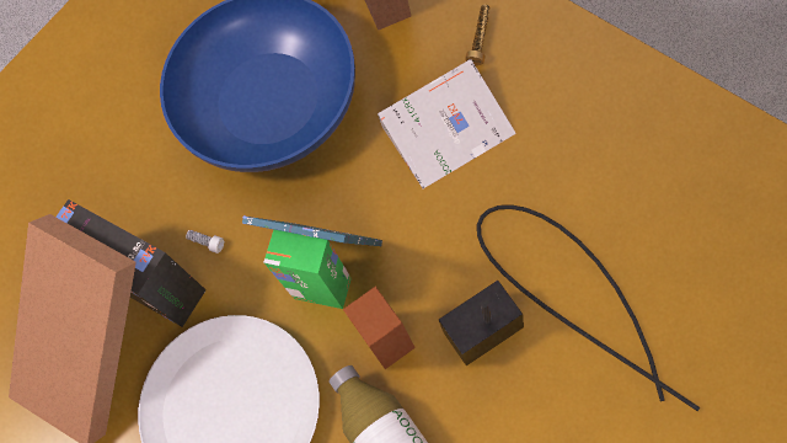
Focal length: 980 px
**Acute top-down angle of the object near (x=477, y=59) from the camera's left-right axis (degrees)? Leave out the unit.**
78

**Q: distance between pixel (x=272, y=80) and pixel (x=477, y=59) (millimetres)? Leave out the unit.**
252

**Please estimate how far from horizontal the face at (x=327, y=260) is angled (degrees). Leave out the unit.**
89

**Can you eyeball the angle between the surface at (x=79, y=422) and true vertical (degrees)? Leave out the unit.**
47

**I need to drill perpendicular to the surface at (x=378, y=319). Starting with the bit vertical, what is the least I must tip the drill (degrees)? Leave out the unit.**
0

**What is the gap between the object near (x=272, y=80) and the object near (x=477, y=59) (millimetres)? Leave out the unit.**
132

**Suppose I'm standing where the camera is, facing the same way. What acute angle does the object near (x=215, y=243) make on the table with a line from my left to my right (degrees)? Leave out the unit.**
22

